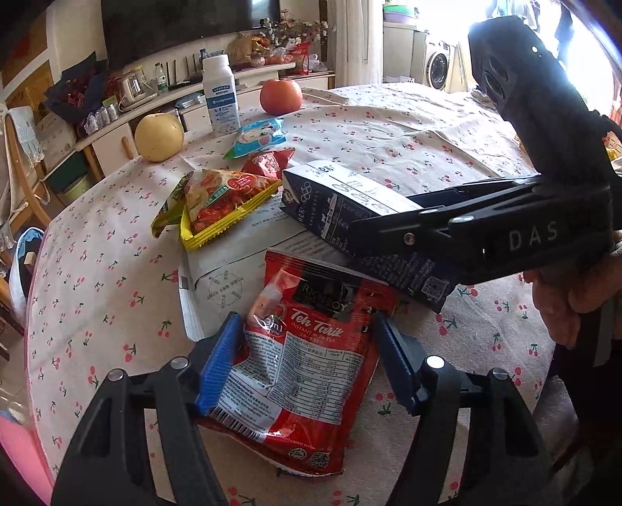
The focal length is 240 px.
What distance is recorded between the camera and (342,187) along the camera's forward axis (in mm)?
141

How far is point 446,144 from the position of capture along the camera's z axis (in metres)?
0.28

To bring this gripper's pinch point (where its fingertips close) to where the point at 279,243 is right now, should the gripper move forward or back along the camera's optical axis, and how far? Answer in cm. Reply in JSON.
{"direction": "forward", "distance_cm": 2.5}

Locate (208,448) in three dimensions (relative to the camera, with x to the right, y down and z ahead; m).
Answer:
(-0.052, 0.102, 0.086)

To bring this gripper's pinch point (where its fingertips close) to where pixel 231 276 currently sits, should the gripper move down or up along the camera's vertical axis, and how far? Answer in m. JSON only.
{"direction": "up", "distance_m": 0.022}

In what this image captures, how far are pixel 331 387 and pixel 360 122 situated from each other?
1.215 feet

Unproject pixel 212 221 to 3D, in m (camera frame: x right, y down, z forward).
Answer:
(-0.063, -0.022, 0.150)

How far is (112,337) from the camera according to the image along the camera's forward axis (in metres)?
0.12

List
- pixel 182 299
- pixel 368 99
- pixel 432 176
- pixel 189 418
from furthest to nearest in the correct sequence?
pixel 368 99
pixel 432 176
pixel 182 299
pixel 189 418

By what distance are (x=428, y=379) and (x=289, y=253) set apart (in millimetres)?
96

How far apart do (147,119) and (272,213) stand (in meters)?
0.28

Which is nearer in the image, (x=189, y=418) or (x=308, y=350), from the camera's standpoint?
(x=189, y=418)

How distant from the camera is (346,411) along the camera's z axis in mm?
93

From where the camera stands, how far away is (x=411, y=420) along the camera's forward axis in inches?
3.66

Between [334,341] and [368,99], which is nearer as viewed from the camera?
[334,341]

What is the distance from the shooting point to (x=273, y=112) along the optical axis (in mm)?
364

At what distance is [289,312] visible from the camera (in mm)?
116

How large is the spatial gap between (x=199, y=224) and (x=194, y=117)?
1.33 m

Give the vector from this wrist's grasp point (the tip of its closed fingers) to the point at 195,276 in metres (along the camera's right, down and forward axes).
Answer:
(-0.070, -0.021, 0.007)

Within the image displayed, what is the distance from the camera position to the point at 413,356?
0.08m

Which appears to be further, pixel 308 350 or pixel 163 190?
pixel 163 190

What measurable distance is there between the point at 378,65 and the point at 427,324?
2022 millimetres

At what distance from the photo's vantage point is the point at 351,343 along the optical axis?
0.11m

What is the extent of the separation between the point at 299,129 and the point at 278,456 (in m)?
0.37

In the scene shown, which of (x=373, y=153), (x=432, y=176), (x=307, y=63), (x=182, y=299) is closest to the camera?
(x=182, y=299)

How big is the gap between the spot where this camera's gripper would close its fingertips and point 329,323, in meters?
0.02

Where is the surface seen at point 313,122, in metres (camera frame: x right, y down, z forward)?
(0.010, -0.207, 0.334)
